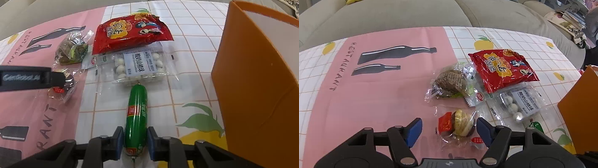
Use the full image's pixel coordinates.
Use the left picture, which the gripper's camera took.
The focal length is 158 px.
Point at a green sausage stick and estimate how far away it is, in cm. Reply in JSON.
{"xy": [136, 115], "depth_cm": 14.2}
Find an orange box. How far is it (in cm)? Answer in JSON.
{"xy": [262, 82], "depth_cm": 8.7}
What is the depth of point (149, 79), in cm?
20.2
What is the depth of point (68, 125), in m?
0.182
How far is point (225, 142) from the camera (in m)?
0.148
